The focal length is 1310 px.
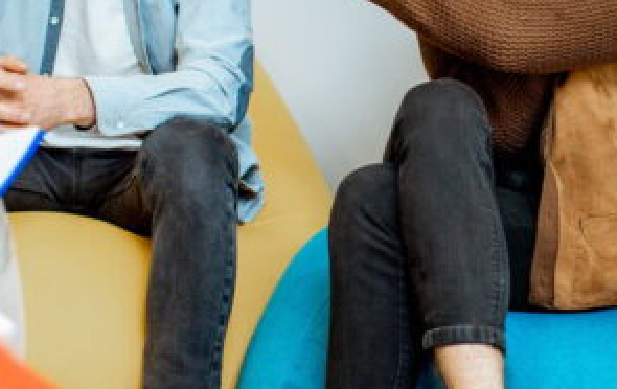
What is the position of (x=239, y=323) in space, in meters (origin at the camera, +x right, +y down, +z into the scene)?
(-0.11, 0.21, 2.14)

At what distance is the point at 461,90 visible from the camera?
1.84 m

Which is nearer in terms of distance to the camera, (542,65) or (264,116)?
(542,65)

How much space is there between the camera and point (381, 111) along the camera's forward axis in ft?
9.68

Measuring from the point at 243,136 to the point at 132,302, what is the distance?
46 cm

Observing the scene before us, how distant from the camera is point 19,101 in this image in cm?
199

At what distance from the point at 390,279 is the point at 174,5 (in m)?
0.77

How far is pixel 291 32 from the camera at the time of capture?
3014 millimetres

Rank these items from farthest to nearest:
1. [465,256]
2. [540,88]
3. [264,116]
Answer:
[264,116]
[540,88]
[465,256]

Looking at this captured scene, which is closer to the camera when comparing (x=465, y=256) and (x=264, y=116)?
(x=465, y=256)

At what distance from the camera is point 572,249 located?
191 cm

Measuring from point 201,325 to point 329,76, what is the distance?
3.82 ft

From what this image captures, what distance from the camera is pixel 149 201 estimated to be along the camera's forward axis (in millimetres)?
2036

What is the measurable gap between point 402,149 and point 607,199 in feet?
1.11

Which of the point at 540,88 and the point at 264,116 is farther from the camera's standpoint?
the point at 264,116

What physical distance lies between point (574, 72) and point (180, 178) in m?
0.61

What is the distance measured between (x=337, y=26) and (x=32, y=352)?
126 cm

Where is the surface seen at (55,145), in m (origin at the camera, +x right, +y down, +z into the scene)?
(-0.42, -0.08, 2.25)

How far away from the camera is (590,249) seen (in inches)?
75.4

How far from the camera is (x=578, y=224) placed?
192 cm

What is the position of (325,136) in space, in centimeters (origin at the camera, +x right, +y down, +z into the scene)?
(4, -13, 303)

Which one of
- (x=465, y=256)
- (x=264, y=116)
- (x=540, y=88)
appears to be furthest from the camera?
(x=264, y=116)

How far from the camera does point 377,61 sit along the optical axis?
2936mm
